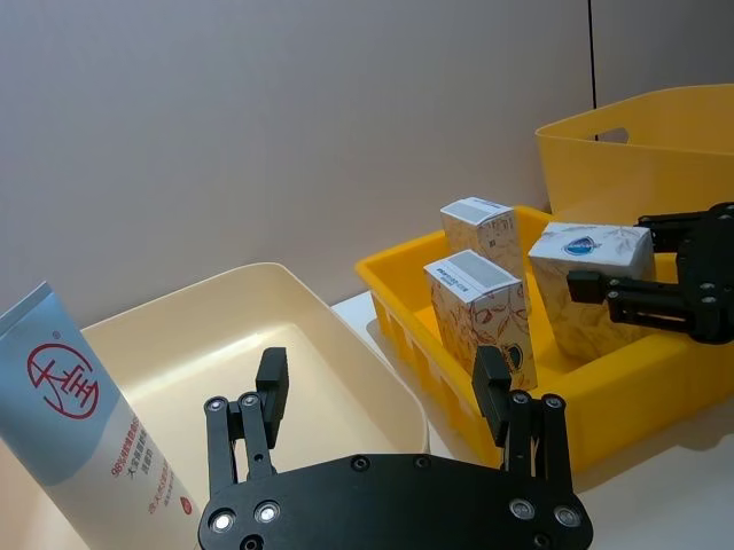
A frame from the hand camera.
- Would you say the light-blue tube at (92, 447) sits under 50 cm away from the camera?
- yes
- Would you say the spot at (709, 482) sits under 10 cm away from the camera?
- no
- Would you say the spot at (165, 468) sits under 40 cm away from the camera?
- yes
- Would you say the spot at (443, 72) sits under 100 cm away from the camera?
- yes
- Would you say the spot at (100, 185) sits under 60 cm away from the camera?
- yes
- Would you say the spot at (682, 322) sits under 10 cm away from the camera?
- no
